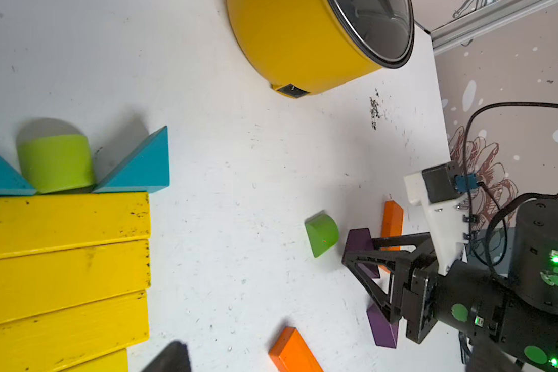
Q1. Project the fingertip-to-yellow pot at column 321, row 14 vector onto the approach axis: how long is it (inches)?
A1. 9.0 in

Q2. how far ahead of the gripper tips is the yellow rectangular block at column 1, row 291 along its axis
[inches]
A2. 2.5 in

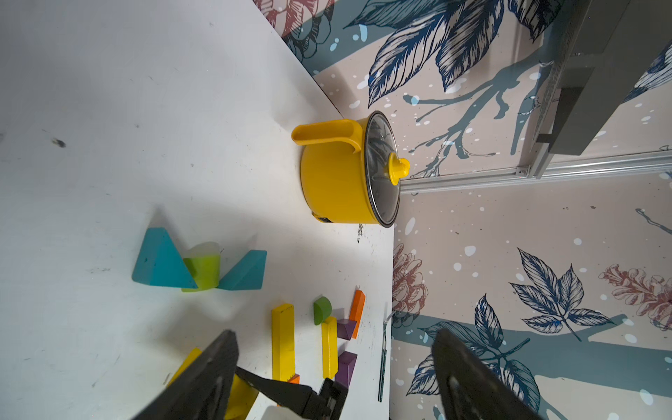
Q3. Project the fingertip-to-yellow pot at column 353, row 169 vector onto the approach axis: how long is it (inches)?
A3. 9.7 in

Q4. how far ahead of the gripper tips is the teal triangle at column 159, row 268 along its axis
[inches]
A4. 3.1 in

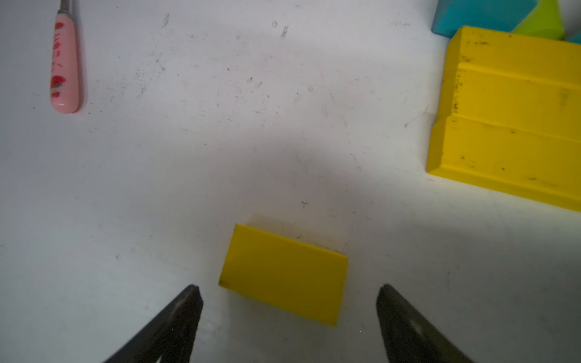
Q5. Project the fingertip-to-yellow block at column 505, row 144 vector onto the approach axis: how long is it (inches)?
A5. 1.6 in

